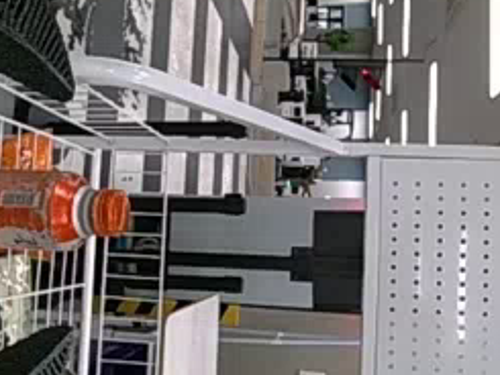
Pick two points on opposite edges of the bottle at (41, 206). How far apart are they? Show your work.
True span ≈ 6.1 cm
Endpoints: (40, 249), (42, 172)
Span in the image = √((42 - 40)² + (249 - 172)²) = 77 px
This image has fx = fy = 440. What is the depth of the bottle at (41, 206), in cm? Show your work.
Distance = focal length · true span / span in the image = 440 · 6.1 / 77 = 34.9 cm
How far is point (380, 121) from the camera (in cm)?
694.8
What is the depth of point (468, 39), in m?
4.525
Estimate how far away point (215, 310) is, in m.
1.685
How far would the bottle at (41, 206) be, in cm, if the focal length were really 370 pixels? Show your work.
Distance = focal length · true span / span in the image = 370 · 6.1 / 77 = 29.3 cm
